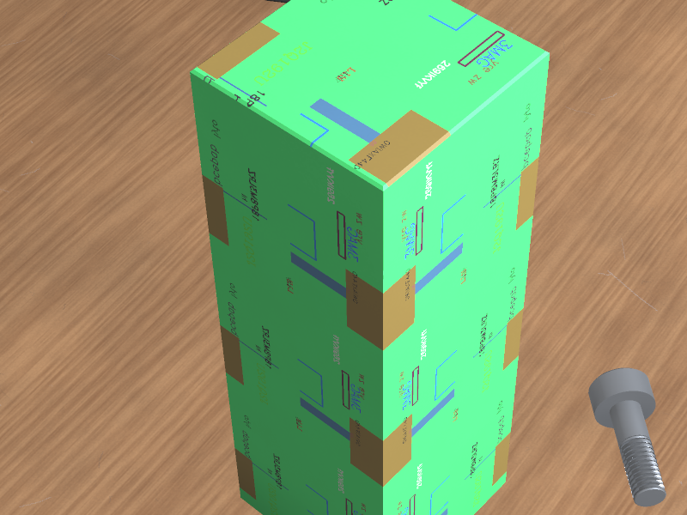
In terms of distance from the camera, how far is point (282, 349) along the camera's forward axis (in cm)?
48.0

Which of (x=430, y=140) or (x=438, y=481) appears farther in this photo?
(x=438, y=481)

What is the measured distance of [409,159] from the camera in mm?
397

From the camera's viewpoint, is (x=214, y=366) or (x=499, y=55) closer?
(x=499, y=55)

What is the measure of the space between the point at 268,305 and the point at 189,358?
155mm

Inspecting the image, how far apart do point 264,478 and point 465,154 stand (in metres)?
0.18

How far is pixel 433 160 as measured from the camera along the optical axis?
0.40 metres

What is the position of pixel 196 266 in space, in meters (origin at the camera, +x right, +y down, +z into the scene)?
(-0.060, 0.004, 0.649)

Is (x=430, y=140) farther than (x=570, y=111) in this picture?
No

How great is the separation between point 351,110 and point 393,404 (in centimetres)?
9.7

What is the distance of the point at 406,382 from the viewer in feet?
1.51

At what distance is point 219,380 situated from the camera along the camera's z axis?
610mm

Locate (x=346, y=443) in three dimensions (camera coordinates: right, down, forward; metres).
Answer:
(0.001, 0.057, 0.487)

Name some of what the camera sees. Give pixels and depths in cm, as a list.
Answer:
- bolt (627, 415): 57.5 cm

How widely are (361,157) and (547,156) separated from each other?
0.995ft

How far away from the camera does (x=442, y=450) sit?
1.676ft

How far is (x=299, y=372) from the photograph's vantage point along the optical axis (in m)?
0.48

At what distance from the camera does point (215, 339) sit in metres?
0.62
